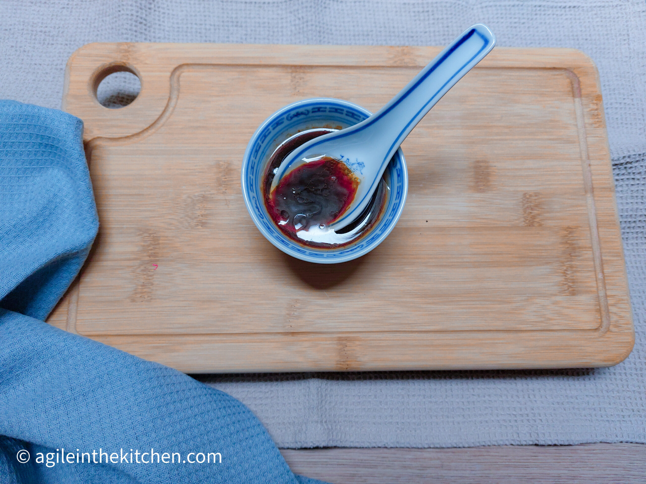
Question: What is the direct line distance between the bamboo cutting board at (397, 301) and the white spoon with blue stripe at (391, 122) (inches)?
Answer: ~4 inches.

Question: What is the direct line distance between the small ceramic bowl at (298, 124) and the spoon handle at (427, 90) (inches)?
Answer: ~3 inches.

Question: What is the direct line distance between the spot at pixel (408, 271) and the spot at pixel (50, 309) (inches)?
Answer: ~8 inches.

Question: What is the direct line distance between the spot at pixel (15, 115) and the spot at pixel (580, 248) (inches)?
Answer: ~12 inches.

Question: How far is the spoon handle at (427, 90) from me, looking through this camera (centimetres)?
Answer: ~28 centimetres.

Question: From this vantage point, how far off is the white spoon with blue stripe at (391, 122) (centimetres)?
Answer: ~29 centimetres.

